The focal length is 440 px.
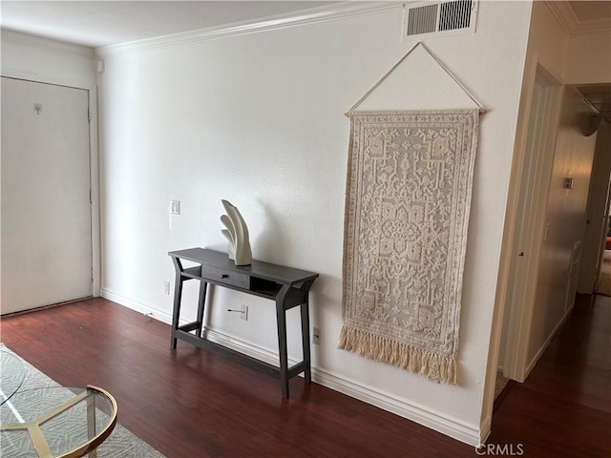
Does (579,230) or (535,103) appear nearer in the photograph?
(535,103)

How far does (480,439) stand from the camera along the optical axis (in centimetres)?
235

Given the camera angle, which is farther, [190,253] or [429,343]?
[190,253]

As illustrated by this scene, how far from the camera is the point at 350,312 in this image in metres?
2.74

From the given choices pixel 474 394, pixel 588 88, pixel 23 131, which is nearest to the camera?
pixel 474 394

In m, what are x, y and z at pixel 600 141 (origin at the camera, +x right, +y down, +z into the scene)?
(3.43, -1.01, 5.08)

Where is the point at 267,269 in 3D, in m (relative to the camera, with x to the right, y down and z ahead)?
(-0.25, 0.27, 2.92)

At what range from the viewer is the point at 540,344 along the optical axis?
355cm

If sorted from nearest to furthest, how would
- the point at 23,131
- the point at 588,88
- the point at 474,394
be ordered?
the point at 474,394
the point at 588,88
the point at 23,131

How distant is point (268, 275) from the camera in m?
2.77

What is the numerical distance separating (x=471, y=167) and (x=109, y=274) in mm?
3725

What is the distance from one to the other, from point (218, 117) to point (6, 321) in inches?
102

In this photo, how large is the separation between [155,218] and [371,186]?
222 centimetres

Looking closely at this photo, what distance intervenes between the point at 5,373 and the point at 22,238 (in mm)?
2105

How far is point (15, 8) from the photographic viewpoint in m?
2.97

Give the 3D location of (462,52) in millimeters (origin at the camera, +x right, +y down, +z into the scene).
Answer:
(806, -904, 2244)

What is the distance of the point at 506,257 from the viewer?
2.27 metres

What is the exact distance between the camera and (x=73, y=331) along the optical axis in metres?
3.64

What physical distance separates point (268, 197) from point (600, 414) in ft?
8.43

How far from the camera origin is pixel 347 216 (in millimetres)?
2699

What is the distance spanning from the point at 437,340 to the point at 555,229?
1.55 m

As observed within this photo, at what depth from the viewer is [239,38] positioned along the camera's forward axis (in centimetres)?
315

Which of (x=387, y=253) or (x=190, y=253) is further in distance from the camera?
(x=190, y=253)
